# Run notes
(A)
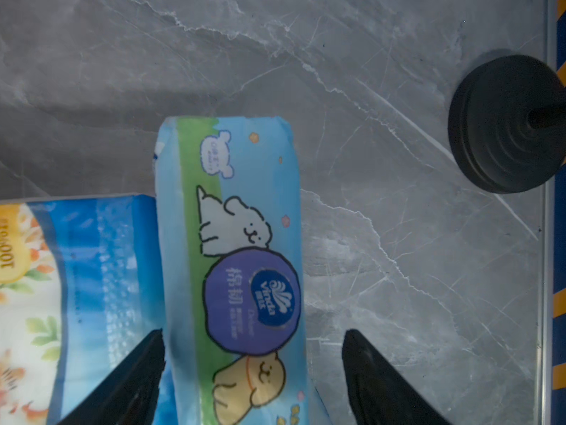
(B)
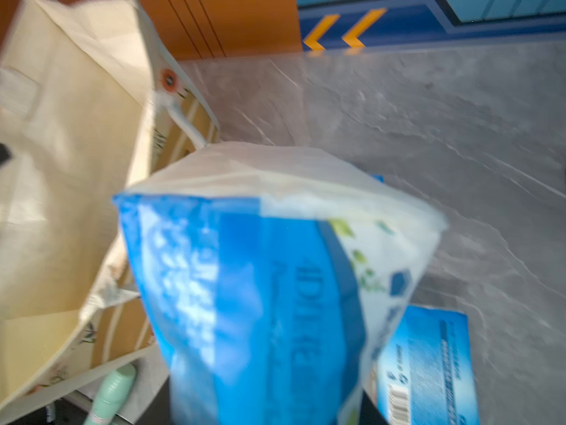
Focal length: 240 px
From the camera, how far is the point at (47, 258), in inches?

9.6

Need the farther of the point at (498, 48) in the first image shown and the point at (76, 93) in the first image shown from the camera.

point at (498, 48) in the first image shown

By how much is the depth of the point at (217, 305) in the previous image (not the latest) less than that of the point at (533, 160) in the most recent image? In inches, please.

11.3

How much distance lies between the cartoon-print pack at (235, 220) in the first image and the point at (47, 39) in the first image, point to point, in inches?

8.0

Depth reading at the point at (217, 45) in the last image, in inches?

22.5

